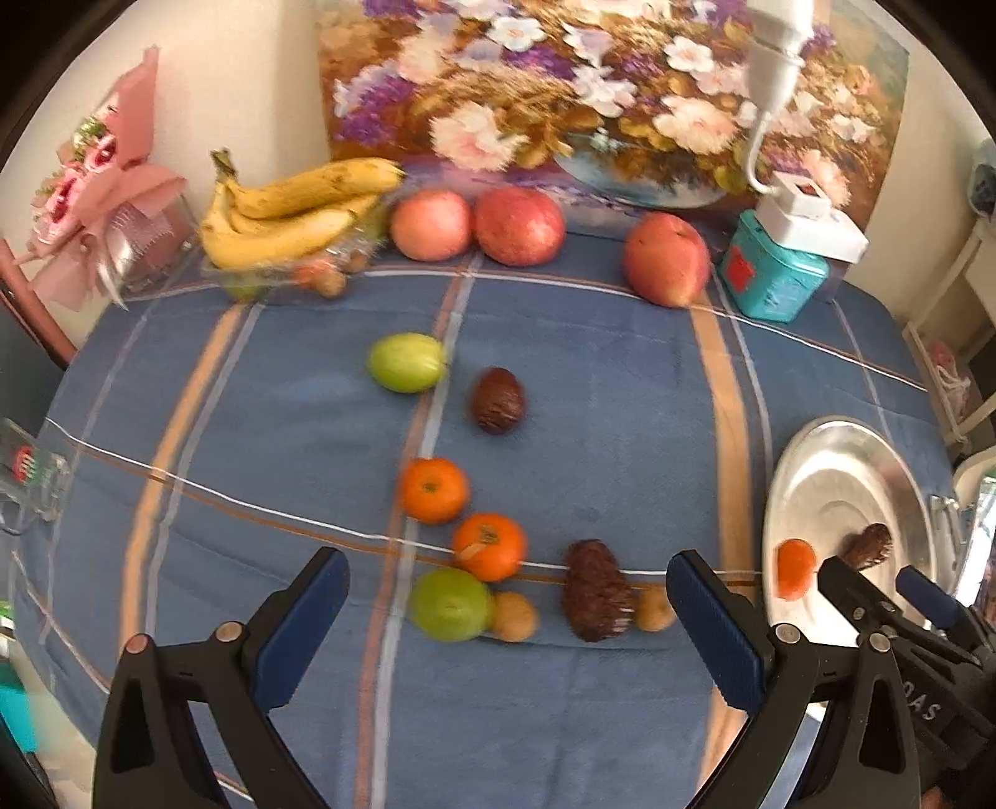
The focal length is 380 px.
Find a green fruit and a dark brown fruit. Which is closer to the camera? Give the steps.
Green fruit: at (450, 604), depth ≈ 15.0 cm
Dark brown fruit: at (497, 399), depth ≈ 21.7 cm
Comparison: 15.0 < 21.7
Closer: green fruit
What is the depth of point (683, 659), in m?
0.171
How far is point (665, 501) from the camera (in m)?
0.213
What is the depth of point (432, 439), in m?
0.232
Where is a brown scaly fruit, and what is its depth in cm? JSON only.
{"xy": [594, 588], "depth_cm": 17.0}
